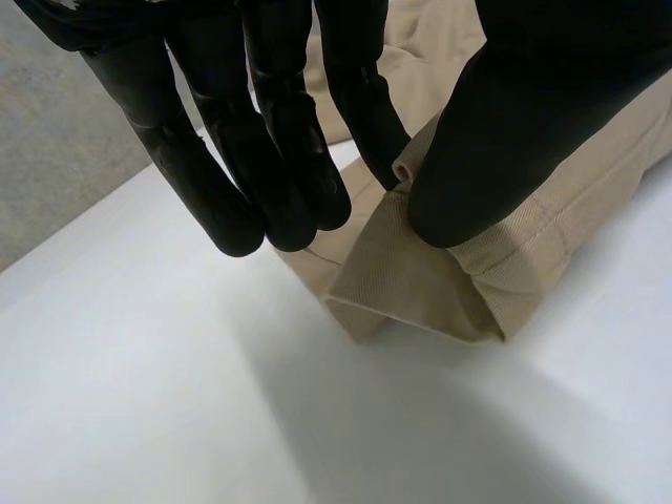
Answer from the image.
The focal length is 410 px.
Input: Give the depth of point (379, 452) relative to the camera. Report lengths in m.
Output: about 0.150 meters
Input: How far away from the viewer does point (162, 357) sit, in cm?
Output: about 24.6 centimeters
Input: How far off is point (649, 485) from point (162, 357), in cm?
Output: about 23.2 centimeters
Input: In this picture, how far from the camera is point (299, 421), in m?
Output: about 0.173 meters
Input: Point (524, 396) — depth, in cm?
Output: about 13.9 centimeters
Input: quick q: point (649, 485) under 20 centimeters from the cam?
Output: yes
